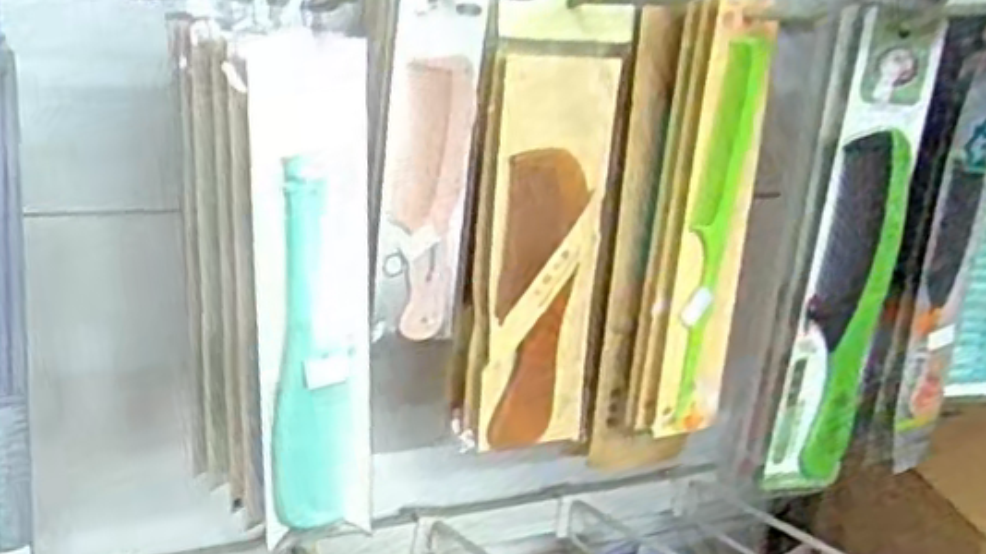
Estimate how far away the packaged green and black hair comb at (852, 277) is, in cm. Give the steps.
Edge pixels: (910, 9), (800, 493)
Actual span ≈ 28.2 cm
Span in pixels = √((910 − 800)² + (493 − 9)²) = 496 px
Focal length ≈ 1080 px
Distance = focal length × actual span ÷ span in pixels = 1080 × 28.2 ÷ 496 = 61.4 cm
